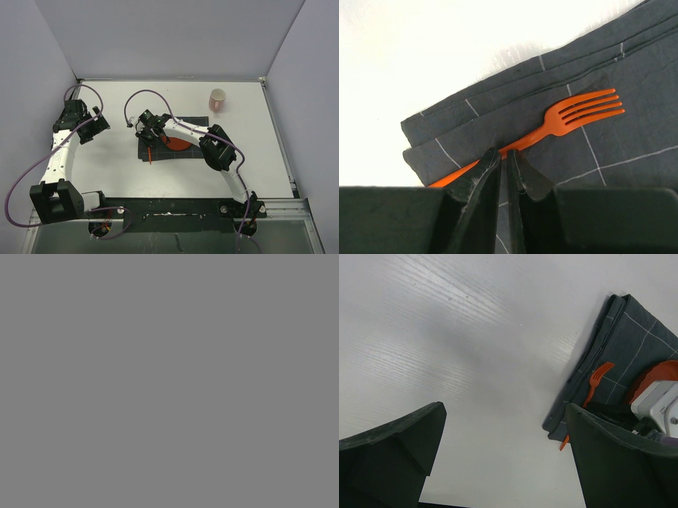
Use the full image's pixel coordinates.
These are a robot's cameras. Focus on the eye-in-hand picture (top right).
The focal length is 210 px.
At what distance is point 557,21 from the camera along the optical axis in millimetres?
132

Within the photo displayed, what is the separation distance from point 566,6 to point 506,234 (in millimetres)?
176

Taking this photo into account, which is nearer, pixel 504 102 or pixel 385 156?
pixel 504 102

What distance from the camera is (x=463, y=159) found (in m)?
0.161

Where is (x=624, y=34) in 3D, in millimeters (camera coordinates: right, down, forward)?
(64, -52, 118)

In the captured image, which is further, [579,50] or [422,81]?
[422,81]

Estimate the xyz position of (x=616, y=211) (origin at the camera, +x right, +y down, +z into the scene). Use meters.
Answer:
(0.016, 0.013, 0.031)

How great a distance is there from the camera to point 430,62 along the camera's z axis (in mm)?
144

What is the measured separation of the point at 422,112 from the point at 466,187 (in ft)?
0.309

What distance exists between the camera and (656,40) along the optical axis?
11.8 centimetres

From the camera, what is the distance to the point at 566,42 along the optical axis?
0.136m

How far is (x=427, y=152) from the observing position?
16.1 centimetres

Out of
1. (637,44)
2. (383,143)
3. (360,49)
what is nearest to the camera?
(637,44)

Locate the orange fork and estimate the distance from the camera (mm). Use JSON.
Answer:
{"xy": [551, 127], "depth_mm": 142}

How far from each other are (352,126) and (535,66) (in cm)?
14.8

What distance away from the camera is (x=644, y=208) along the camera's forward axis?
0.104 feet

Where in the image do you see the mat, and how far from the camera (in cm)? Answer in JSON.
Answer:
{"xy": [638, 84], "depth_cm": 13.1}

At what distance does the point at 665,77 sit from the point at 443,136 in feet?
0.488

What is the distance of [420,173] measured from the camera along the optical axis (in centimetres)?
17.2
